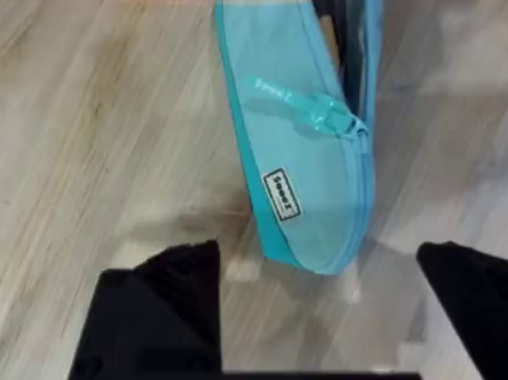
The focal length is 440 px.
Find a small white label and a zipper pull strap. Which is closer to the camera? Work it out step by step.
Small white label: at (281, 195), depth ≈ 28.2 cm
Zipper pull strap: at (324, 113), depth ≈ 23.2 cm
Comparison: 23.2 < 28.2
Closer: zipper pull strap
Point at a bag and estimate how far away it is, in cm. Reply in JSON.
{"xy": [300, 107], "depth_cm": 24.2}
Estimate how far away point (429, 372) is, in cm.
31.2
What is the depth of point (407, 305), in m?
0.317
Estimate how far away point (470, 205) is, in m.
0.320
